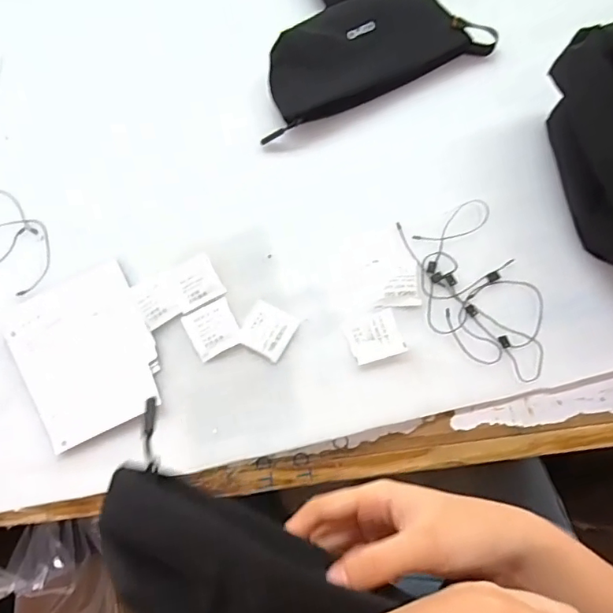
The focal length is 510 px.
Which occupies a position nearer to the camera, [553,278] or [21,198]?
[553,278]

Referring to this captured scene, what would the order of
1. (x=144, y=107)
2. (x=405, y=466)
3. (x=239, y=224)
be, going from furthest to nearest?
1. (x=144, y=107)
2. (x=239, y=224)
3. (x=405, y=466)

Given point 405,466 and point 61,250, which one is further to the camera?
point 61,250

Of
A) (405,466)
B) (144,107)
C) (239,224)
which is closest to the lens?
(405,466)

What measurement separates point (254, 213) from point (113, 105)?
0.191m

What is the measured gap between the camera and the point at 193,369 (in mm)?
420

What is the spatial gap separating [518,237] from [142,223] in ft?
1.090

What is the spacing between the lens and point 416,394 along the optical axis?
0.401 metres

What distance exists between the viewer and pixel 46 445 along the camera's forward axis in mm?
409

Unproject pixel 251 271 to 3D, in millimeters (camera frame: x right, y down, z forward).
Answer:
(-47, -30, 443)

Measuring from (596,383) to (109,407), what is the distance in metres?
0.393

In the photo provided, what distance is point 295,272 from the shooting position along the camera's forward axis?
44.0cm

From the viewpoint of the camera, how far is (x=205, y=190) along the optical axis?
1.550 feet

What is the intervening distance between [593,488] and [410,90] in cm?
99.6

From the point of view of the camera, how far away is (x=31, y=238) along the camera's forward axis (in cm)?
46.3

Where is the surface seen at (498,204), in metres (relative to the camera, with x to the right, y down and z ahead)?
(0.168, -0.090, 0.449)

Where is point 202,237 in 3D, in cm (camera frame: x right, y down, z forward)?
(-9.3, -6.1, 45.4)

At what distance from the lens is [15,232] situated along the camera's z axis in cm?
46.6

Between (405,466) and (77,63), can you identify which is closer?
(405,466)

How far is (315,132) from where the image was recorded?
1.585 feet

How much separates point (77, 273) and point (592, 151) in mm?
435

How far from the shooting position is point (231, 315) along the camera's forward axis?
1.416ft

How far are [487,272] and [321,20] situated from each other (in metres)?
0.276
